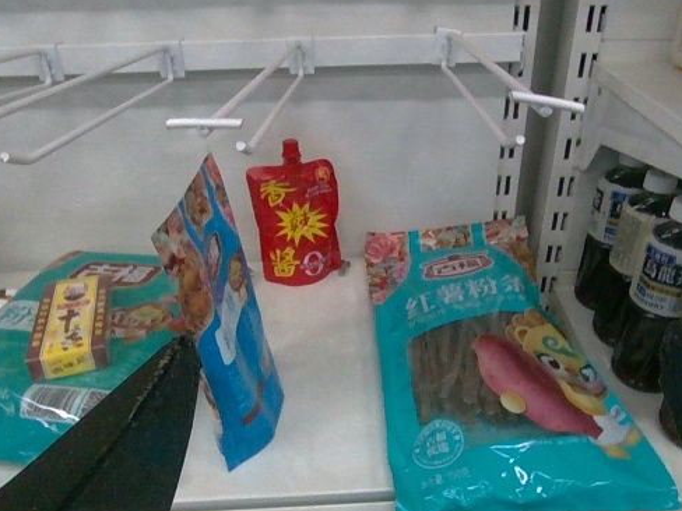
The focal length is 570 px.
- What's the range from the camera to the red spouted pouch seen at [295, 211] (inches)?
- Depth: 25.0 inches.
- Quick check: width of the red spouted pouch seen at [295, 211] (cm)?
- My estimate is 9.5 centimeters.
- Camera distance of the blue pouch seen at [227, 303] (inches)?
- About 16.8 inches from the camera.
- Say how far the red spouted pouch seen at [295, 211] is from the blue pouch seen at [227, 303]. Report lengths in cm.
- Close to 22.4 centimeters.
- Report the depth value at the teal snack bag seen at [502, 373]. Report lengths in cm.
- 47.0 centimeters, roughly.
